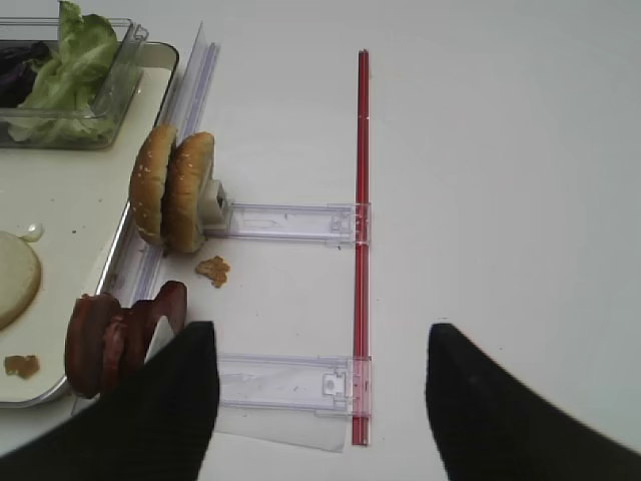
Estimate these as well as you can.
<question>I want to know how far the spot at pixel (198, 221) is from the camera.
(A) 170.4 cm (B) 16.5 cm (C) 78.2 cm (D) 35.9 cm</question>
<answer>D</answer>
<question>In this picture, how far from the camera is the spot at pixel (88, 271)?
(A) 37.7 cm (B) 18.2 cm</question>
<answer>A</answer>
<question>Determine the distance from the spot at pixel (239, 335) to the spot at pixel (522, 418).
(A) 19.7 cm (B) 29.0 cm</question>
<answer>B</answer>
<question>What depth would a depth sensor at the camera report for the spot at pixel (522, 418)?
(A) 4.5 cm (B) 7.7 cm</question>
<answer>B</answer>
<question>I'm trying to tell which is farther from the camera, the spot at pixel (184, 195) or the spot at pixel (467, 53).
(A) the spot at pixel (184, 195) (B) the spot at pixel (467, 53)</question>
<answer>B</answer>
<question>Estimate the distance between the camera and the spot at pixel (239, 335).
(A) 34.8 cm (B) 16.9 cm</question>
<answer>A</answer>
<question>If I'm looking through this camera, how far away is the spot at pixel (139, 291)?
(A) 17.7 cm (B) 25.5 cm (C) 36.8 cm (D) 12.3 cm</question>
<answer>C</answer>
<question>dist the spot at pixel (88, 271) to the spot at pixel (184, 195)?
(A) 11.3 cm (B) 6.4 cm (C) 3.6 cm (D) 2.1 cm</question>
<answer>A</answer>
